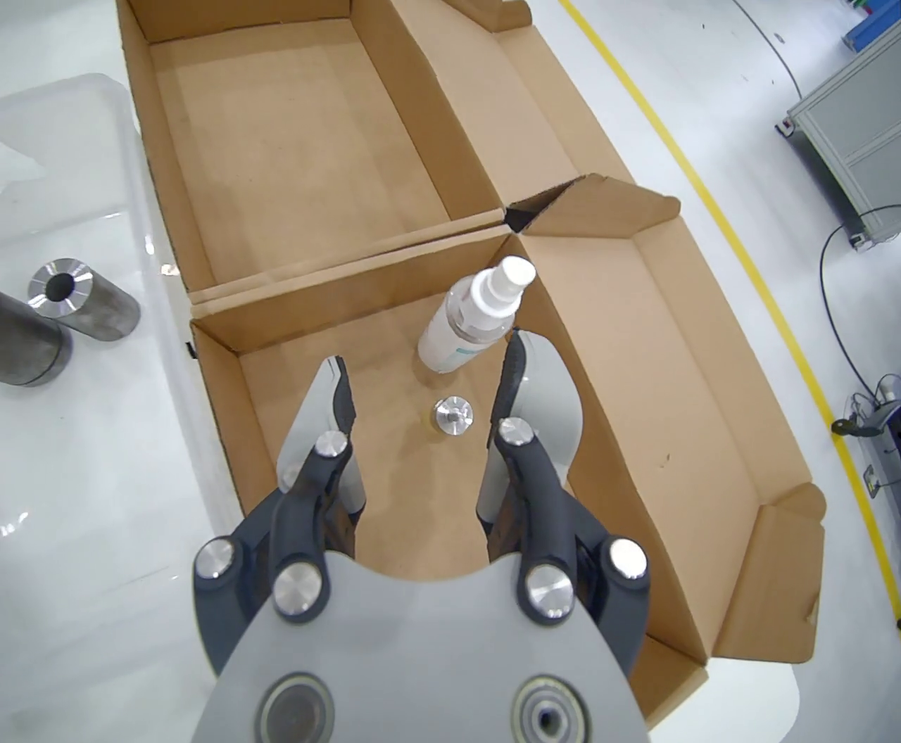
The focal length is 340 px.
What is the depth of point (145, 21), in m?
0.266
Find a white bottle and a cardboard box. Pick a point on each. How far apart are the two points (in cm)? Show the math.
White bottle: pixel (474, 316), depth ≈ 17.3 cm
Cardboard box: pixel (690, 460), depth ≈ 26.3 cm
Difference in the image plane ≈ 21.3 cm
Depth difference = 26.3 - 17.3 = 9.0 cm
Distance = √(difference in the image plane² + depth difference²) = √(21.3² + 9.0²) = 23.1 cm
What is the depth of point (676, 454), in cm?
25.4
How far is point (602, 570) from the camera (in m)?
0.065
